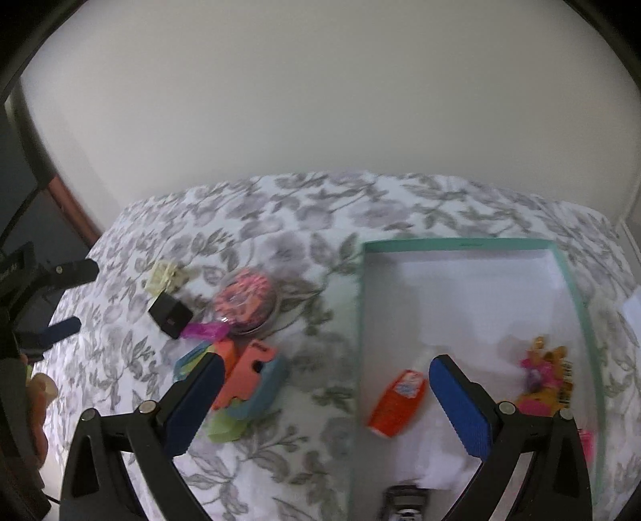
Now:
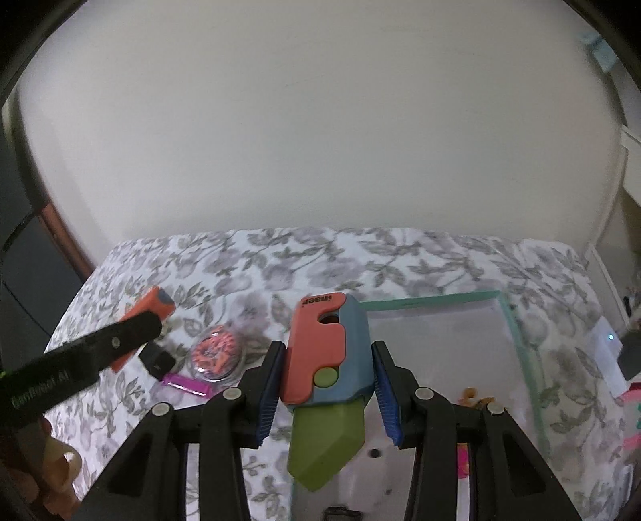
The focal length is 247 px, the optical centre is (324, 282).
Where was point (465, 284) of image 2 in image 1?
[516, 234]
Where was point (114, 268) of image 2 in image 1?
[124, 228]
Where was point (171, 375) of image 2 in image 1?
[187, 330]
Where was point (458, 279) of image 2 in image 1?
[509, 228]
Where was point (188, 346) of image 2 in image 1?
[209, 296]
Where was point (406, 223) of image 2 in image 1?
[448, 171]
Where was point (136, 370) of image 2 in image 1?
[146, 329]
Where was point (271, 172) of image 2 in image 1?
[303, 113]
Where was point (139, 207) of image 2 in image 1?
[152, 162]
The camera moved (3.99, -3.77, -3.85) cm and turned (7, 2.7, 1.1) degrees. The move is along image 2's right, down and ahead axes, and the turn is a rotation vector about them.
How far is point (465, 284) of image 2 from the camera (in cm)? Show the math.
Same point in image 1: (516, 234)
Lens distortion: too large to triangulate
Depth by eye ≈ 29.1 cm
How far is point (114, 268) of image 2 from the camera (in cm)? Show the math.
Same point in image 1: (124, 228)
Lens distortion: too large to triangulate
Depth by eye ≈ 51.6 cm
